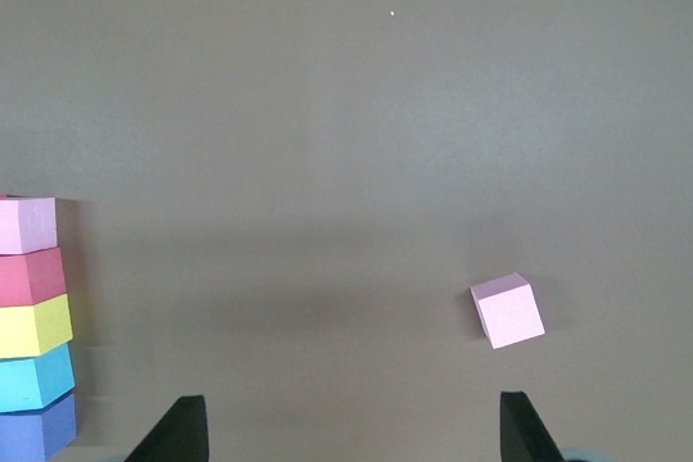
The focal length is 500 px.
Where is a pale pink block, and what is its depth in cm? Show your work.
Pixel: (8, 225)
Endpoints: (13, 198), (15, 253)
Span in the image = √((15 − 13)² + (253 − 198)²) = 55 px
True span ≈ 6.2 cm
Distance from the camera = focal length × true span / span in the image = 500 × 6.2 / 55 = 56.4 cm
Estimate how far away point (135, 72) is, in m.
0.596
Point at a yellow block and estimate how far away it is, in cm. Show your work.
Pixel: (17, 331)
Endpoints: (23, 306), (32, 356)
Span in the image = √((32 − 23)² + (356 − 306)²) = 51 px
True span ≈ 5.8 cm
Distance from the camera = focal length × true span / span in the image = 500 × 5.8 / 51 = 56.9 cm
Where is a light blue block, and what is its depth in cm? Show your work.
Pixel: (22, 383)
Endpoints: (26, 358), (38, 408)
Span in the image = √((38 − 26)² + (408 − 358)²) = 51 px
True span ≈ 6.1 cm
Distance from the camera = focal length × true span / span in the image = 500 × 6.1 / 51 = 59.8 cm
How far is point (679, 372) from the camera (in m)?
0.615
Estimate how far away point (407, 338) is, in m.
0.621
